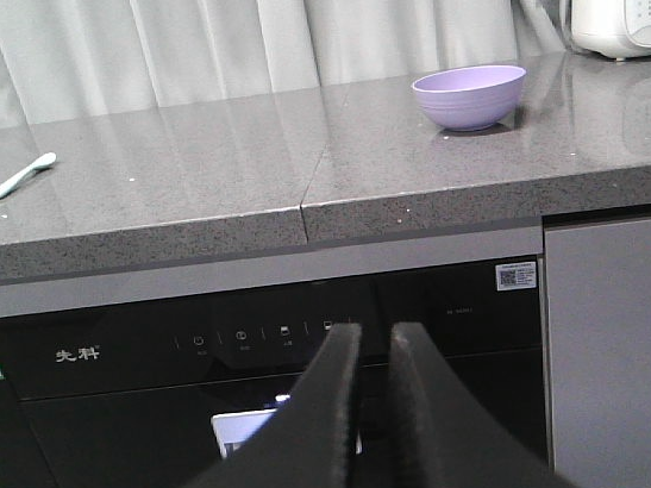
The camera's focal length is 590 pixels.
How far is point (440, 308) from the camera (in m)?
0.61
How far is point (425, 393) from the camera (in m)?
0.09
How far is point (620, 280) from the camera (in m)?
0.59
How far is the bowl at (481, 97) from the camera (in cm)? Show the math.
Real size ≈ 11.6 cm
Edges: (419, 105), (521, 92)
Size in the image = √((521 - 419)² + (105 - 92)²) = 103 px
Distance = focal length · real size / size in the image = 590 · 11.6 / 103 = 66.4 cm
